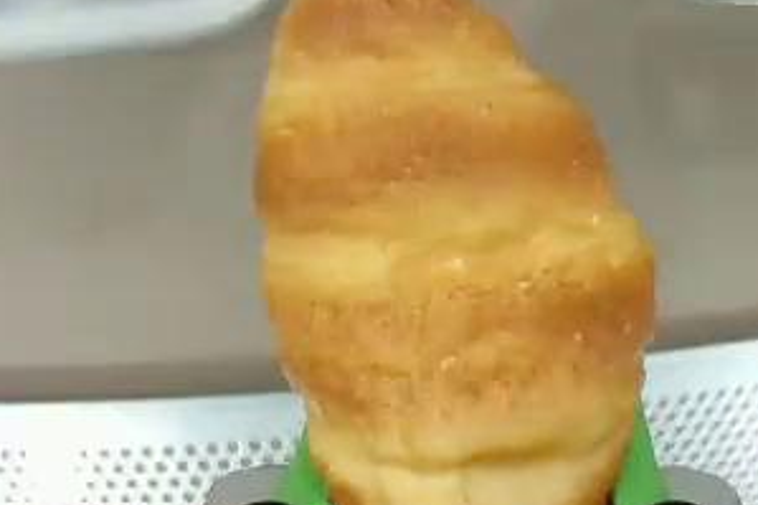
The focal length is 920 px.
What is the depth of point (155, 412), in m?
0.304
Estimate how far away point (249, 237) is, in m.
0.297
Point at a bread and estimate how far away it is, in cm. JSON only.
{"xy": [449, 341], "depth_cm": 10.1}
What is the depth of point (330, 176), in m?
0.105
